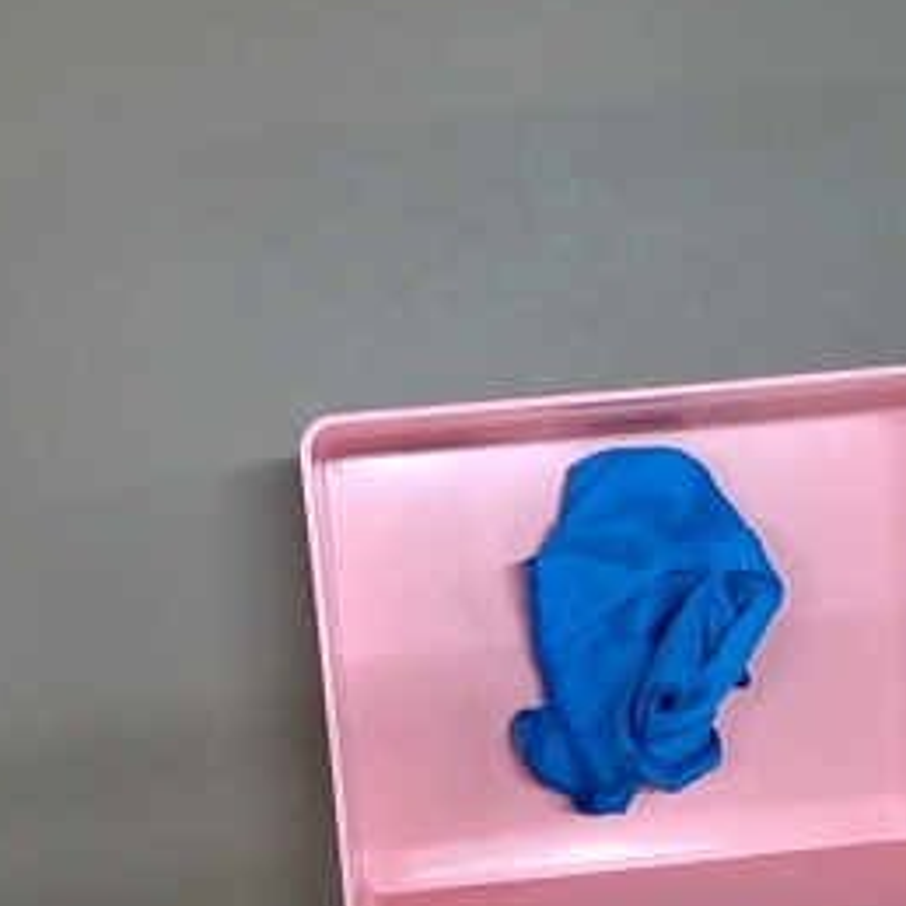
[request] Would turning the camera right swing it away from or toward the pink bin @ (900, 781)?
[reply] toward
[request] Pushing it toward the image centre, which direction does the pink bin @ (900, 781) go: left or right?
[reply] left
